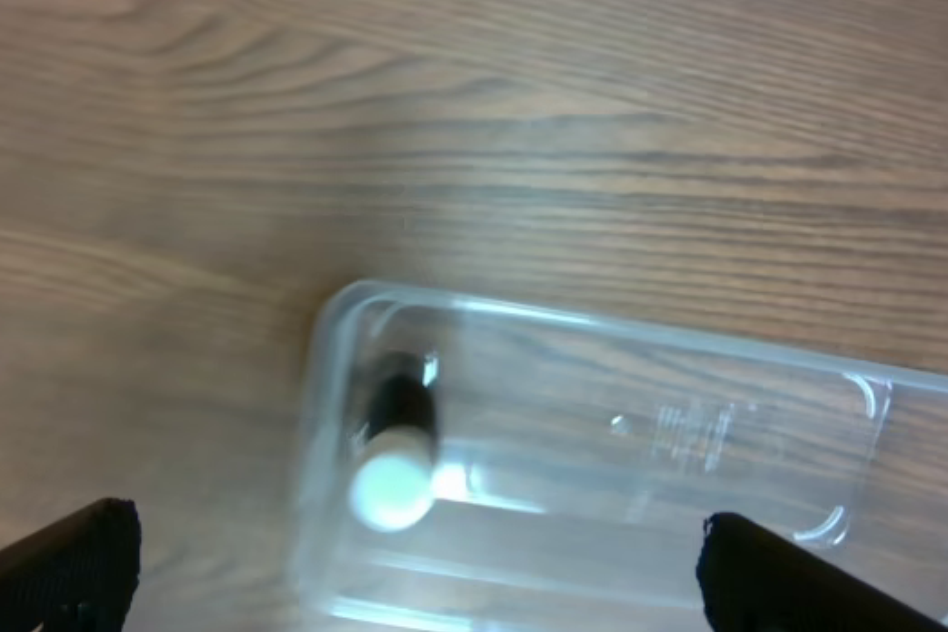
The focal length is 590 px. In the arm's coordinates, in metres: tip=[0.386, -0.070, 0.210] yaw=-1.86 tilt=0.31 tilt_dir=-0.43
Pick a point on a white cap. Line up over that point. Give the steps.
White cap: at (392, 497)
Going straight down, the gripper lands at: (397, 328)
Error right in the image ≈ -0.002 m
Error up in the image ≈ -0.042 m
Image right, in the arm's axes = (cos(yaw), sin(yaw)) = (cos(-1.86), sin(-1.86)) = (-0.285, -0.958)
Image up, in the arm's axes = (-sin(yaw), cos(yaw)) = (0.958, -0.285)
Move = error right × image right + error up × image up = -0.002 × (-0.285, -0.958) + (-0.042) × (0.958, -0.285) = (-0.040, 0.014) m
Target = tip + move = (0.386, -0.070) + (-0.040, 0.014) = (0.346, -0.056) m
Distance to move = √((-0.040)² + 0.014²) = 0.042 m
Lined up already (within 0.02 m)? 0.042 ≥ 0.02, so no
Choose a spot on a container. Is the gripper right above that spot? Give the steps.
Container: at (626, 426)
Going straight down, the gripper lands at: (397, 328)
Error right in the image ≈ 0.127 m
Error up in the image ≈ -0.054 m
Image right, in the arm's axes = (cos(yaw), sin(yaw)) = (cos(-1.86), sin(-1.86)) = (-0.285, -0.958)
Image up, in the arm's axes = (-sin(yaw), cos(yaw)) = (0.958, -0.285)
Move = error right × image right + error up × image up = 0.127 × (-0.285, -0.958) + (-0.054) × (0.958, -0.285) = (-0.088, -0.106) m
Target = tip + move = (0.386, -0.070) + (-0.088, -0.106) = (0.298, -0.176) m
Distance to move = √((-0.088)² + (-0.106)²) = 0.138 m
Lined up (within 0.02 m)? 0.138 ≥ 0.02, so no
